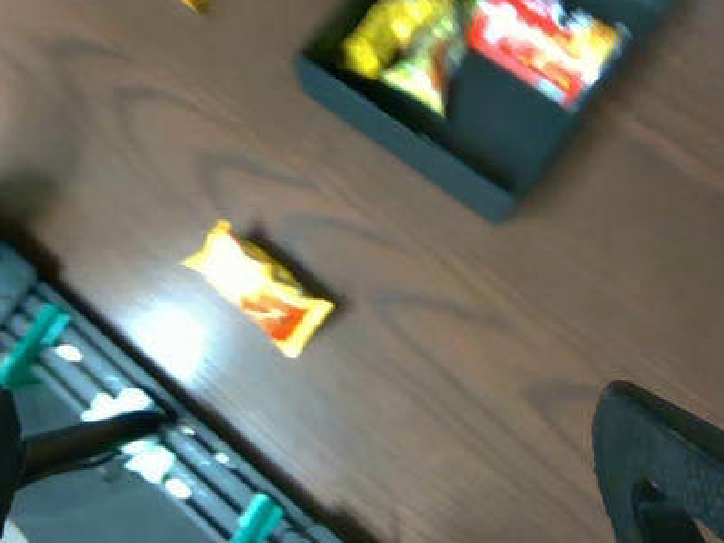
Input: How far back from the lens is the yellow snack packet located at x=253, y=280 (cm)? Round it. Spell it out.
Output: forty-seven centimetres
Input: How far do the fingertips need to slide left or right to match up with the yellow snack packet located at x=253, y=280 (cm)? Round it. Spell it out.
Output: left by four centimetres
